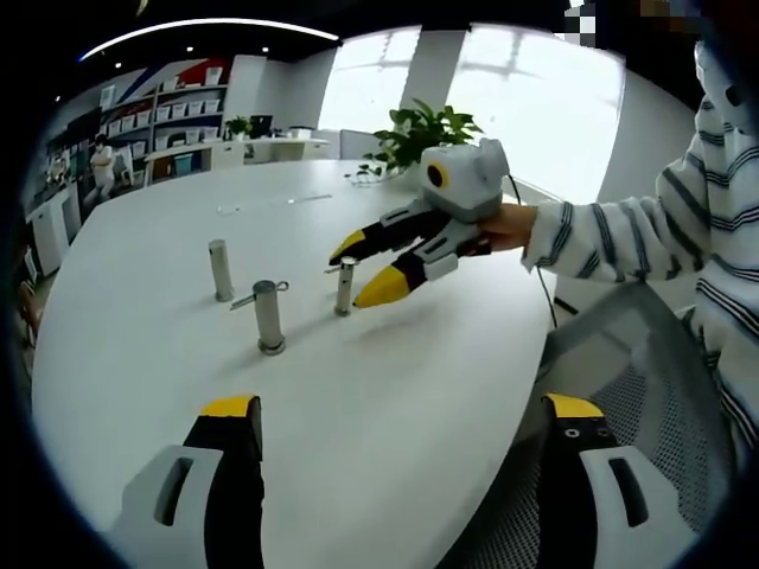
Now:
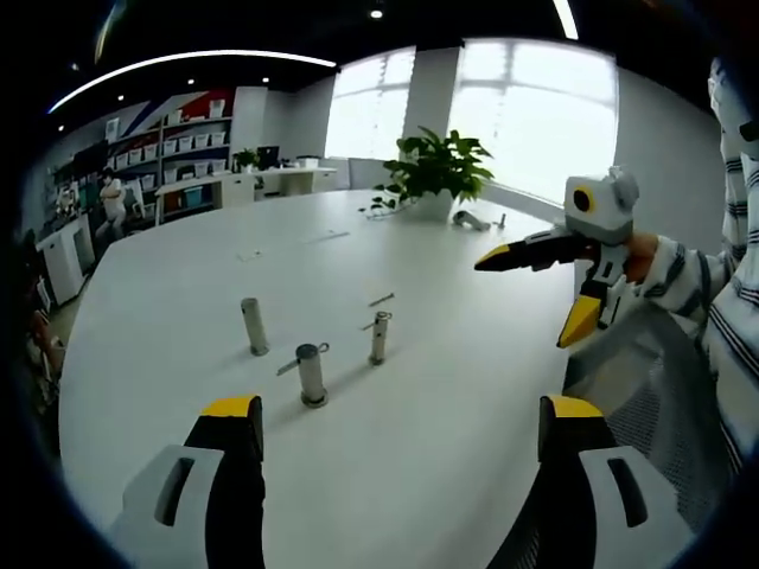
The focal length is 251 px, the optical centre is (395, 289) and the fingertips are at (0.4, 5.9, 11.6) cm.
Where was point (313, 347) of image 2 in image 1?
[271, 284]
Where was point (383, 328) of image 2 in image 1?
[349, 275]
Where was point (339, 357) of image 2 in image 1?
[303, 306]
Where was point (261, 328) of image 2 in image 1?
[226, 271]
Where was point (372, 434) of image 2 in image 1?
[329, 387]
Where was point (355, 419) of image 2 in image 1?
[312, 369]
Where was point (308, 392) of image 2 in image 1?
[265, 338]
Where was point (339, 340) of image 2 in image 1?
[306, 290]
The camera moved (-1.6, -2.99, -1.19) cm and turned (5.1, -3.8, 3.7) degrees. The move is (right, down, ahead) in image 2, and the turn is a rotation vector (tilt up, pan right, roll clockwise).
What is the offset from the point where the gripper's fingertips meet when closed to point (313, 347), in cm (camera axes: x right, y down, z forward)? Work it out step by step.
Same point in image 1: (271, 284)
Lens distortion: too large to triangulate
Estimated depth ≈ 19.2 cm
Right of the camera ≈ -6.6 cm
Down from the camera ≈ 4.8 cm
Offset = (right, down, depth) - fingertips = (-6.6, 4.8, 19.2) - (0.4, 5.9, 11.6) = (-7.0, -1.1, 7.6) cm
Between the fingers? no
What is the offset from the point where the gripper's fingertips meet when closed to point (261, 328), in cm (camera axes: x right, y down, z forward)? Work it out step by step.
Same point in image 1: (226, 271)
Lens distortion: too large to triangulate
Estimated depth ≈ 24.4 cm
Right of the camera ≈ -14.7 cm
Down from the camera ≈ 4.3 cm
Offset = (right, down, depth) - fingertips = (-14.7, 4.3, 24.4) - (0.4, 5.9, 11.6) = (-15.1, -1.6, 12.8) cm
Between the fingers? no
